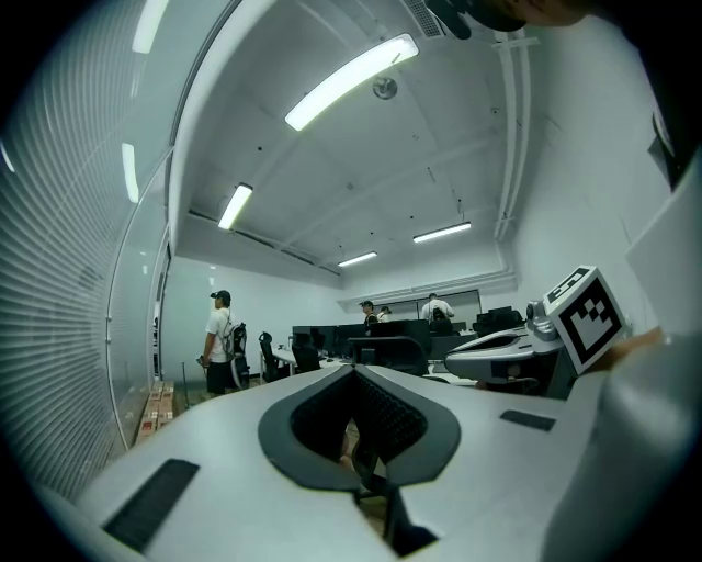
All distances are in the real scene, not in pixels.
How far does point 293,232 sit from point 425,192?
3248 mm

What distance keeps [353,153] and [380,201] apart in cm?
116.6

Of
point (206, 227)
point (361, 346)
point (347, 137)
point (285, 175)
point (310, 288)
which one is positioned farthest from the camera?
point (310, 288)

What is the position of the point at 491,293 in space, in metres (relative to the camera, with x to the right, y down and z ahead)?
(3.699, 0.306, 3.538)

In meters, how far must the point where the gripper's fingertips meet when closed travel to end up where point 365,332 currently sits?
2.21

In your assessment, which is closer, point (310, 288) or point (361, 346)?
point (361, 346)

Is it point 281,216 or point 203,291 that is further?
point 281,216

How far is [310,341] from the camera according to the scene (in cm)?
181.0

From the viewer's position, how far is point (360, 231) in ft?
13.63

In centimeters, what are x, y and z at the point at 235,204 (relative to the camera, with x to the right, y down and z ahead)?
(-163.1, -110.0, 195.4)

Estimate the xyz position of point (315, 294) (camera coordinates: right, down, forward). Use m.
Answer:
(-1.155, 0.428, 5.420)

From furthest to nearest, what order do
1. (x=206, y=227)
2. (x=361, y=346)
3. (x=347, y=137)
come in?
(x=206, y=227) → (x=347, y=137) → (x=361, y=346)

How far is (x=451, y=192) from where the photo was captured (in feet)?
9.02

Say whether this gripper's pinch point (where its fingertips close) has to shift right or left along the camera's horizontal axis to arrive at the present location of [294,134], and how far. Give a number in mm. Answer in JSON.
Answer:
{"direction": "left", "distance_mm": 774}

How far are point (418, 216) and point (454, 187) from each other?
1.09m

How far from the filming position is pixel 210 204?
278.5 centimetres

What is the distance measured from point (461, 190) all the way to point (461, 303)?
297.5cm

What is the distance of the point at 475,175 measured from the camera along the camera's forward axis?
223.3cm

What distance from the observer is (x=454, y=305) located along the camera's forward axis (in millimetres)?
4229

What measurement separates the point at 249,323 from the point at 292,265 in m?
2.19

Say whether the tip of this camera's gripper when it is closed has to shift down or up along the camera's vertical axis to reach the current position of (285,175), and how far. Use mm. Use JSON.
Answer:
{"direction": "up", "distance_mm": 1894}

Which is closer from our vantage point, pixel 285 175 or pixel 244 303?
pixel 285 175

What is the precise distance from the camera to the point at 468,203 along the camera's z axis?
9.779 ft

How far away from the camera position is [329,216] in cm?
335.6

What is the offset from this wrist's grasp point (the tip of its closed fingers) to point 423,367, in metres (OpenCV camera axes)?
(0.267, 0.264, 0.436)

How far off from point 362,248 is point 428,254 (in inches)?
77.55

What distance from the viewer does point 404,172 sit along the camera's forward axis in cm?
231.8
